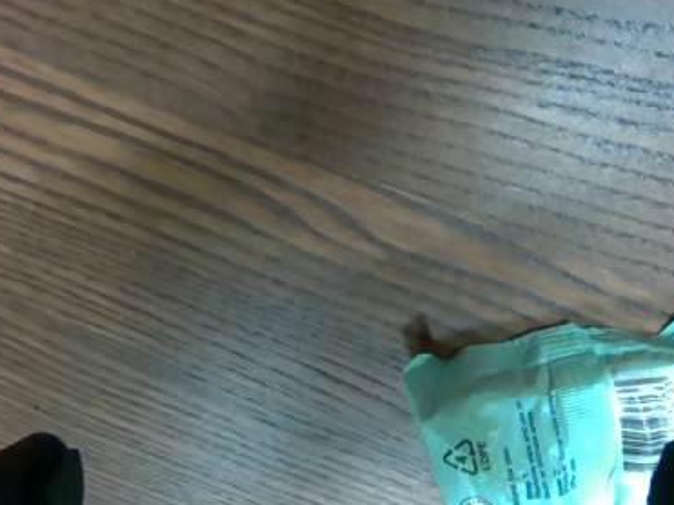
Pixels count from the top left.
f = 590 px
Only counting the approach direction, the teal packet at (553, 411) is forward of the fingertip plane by 4.4 cm.
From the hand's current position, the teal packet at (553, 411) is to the right.
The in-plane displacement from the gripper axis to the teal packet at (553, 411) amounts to 5.0 cm right and 2.6 cm down.
